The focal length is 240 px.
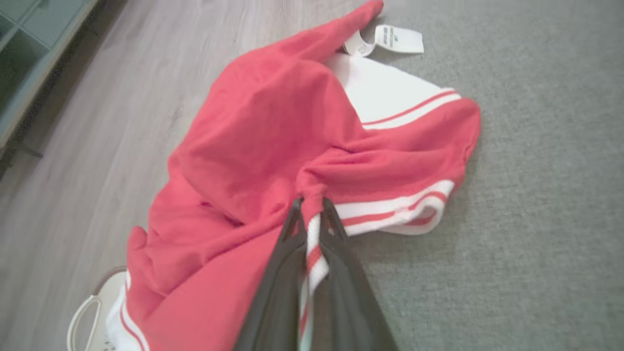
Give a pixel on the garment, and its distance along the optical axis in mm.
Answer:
[273,126], 116 mm

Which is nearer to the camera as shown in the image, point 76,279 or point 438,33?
point 438,33

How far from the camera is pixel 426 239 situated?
0.343 ft

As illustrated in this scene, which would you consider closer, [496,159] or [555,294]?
[555,294]

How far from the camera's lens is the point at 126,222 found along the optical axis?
72.2 centimetres

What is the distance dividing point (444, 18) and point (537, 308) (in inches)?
7.03

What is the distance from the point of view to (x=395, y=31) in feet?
0.55

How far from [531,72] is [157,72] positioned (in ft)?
4.13

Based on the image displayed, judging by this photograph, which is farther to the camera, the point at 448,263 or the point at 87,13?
the point at 87,13

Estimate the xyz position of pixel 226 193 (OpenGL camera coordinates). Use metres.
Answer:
(-0.042, -0.004, -0.116)

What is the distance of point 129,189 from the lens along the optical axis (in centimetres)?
77.6

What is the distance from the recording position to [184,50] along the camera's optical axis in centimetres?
100.2

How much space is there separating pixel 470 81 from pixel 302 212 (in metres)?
0.12

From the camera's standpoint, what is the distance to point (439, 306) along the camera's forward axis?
0.308 ft

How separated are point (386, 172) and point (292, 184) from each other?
0.05 m

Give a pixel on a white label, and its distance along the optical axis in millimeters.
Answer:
(399, 38), 162 millimeters

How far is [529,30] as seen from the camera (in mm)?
130

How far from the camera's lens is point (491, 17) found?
14.5 centimetres

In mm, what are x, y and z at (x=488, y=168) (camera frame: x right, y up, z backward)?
(81, 8, -107)
